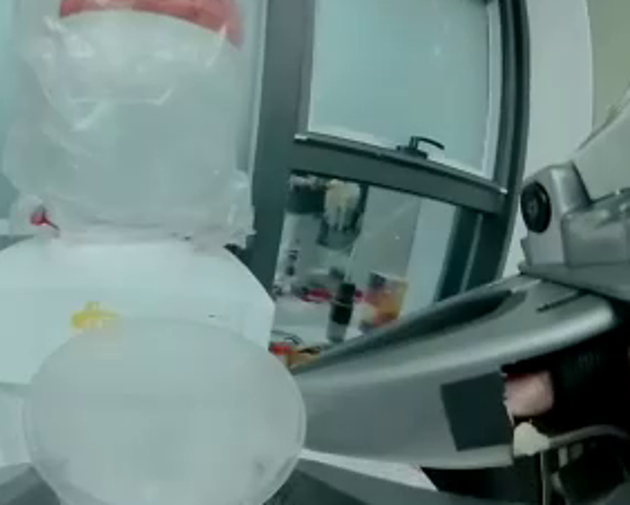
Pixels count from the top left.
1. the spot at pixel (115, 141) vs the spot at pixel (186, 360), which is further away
the spot at pixel (115, 141)
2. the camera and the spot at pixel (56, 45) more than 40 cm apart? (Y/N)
N
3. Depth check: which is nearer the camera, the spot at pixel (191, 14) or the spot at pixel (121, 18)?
the spot at pixel (121, 18)
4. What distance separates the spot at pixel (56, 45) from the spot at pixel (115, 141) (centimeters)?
10.1 cm
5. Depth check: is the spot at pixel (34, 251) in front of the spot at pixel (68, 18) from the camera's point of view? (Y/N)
N
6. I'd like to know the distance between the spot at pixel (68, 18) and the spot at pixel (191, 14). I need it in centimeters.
10.6 cm
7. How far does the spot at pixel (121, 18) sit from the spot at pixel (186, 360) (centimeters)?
28.9 cm
